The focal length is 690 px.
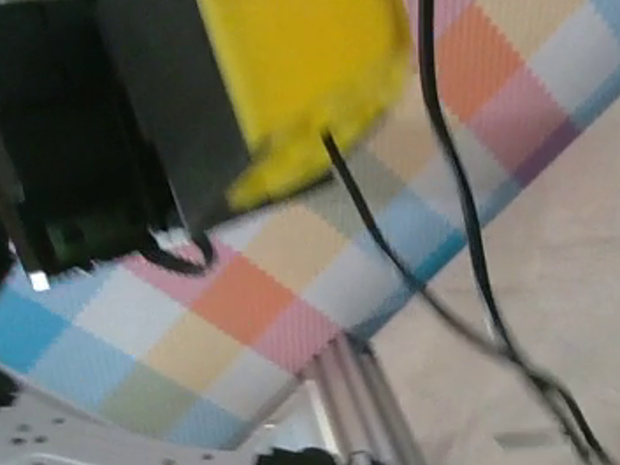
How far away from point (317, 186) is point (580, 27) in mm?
629

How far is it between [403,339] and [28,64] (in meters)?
0.592

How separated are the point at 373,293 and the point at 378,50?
0.670 m

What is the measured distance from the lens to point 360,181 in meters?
0.742

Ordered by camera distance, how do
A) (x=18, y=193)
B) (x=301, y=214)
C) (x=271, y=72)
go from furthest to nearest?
1. (x=301, y=214)
2. (x=18, y=193)
3. (x=271, y=72)

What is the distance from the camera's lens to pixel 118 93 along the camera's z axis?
0.179 m

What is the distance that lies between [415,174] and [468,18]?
16.4cm

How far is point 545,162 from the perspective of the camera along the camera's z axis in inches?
30.44

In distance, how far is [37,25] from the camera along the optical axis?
170mm

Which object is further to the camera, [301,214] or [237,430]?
[237,430]

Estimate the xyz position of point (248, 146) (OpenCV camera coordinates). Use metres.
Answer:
(-0.013, -0.018, 0.147)

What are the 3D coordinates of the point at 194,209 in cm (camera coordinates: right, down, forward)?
(-2.7, -0.5, 16.7)

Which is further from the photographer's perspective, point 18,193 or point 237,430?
point 237,430

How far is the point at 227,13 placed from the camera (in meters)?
0.141

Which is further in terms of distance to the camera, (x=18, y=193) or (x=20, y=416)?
(x=20, y=416)

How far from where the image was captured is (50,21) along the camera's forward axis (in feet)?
0.564

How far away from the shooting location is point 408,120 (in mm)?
722

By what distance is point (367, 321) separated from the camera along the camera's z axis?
0.817 meters

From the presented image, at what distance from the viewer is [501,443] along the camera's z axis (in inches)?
21.01

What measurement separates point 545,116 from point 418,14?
0.607 ft

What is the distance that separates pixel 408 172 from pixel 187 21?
613 millimetres

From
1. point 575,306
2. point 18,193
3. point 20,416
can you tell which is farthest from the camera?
point 575,306

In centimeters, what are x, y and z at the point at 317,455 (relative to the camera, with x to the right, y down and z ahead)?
(0.5, 16.6, 50.0)
